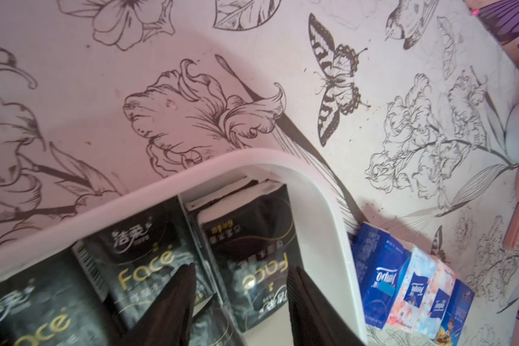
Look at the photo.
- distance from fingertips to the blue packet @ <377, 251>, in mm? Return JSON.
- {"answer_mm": 140}
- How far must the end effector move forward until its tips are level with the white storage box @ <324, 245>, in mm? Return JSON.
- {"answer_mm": 17}
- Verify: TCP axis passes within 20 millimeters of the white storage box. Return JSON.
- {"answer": false}
